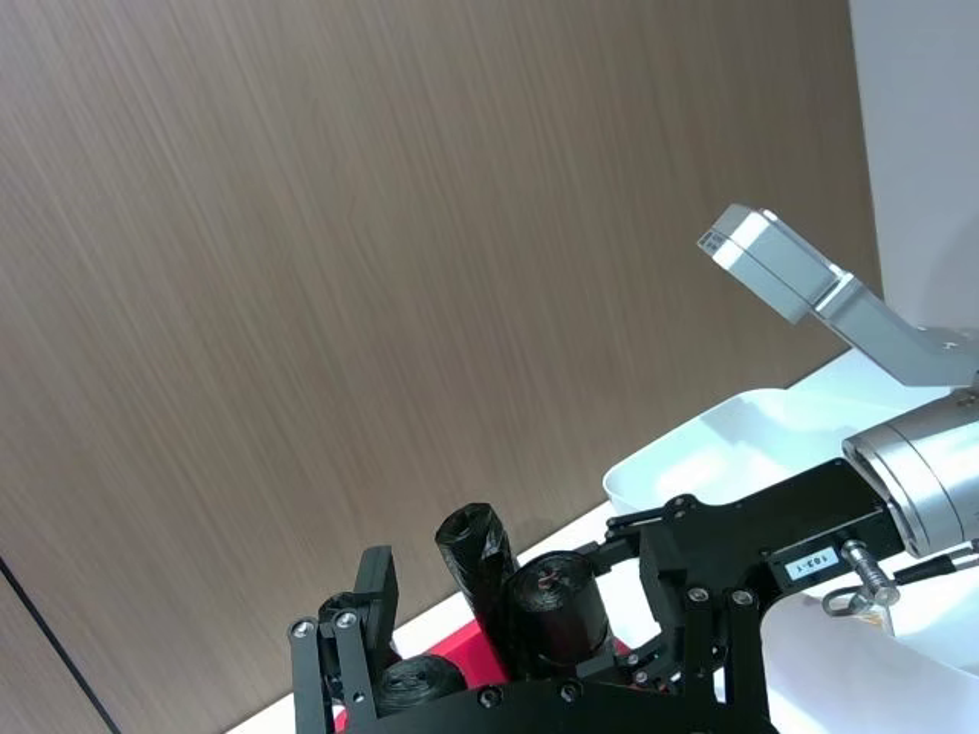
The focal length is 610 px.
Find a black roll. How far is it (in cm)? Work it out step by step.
Location: (559, 620)
Endpoints: (511, 626), (602, 599)
Span in the image = √((602 - 511)² + (626 - 599)²) = 95 px
Actual span ≈ 4.8 cm
Distance = focal length · actual span / span in the image = 610 · 4.8 / 95 = 30.8 cm
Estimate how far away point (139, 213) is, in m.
0.44
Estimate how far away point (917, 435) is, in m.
0.28
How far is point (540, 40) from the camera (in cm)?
56.5
